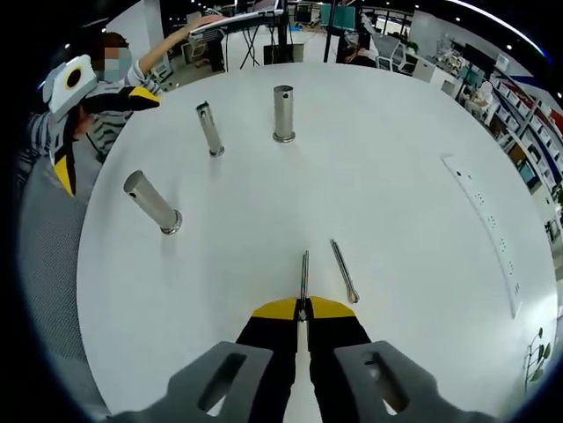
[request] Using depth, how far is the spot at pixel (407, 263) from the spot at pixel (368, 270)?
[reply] 4.3 cm.
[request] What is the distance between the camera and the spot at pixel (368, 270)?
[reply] 14.1 cm.
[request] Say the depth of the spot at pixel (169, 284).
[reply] 12.9 cm.
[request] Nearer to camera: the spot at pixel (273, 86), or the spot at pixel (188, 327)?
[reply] The spot at pixel (188, 327).
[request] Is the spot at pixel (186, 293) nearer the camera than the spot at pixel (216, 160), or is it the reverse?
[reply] The spot at pixel (186, 293).
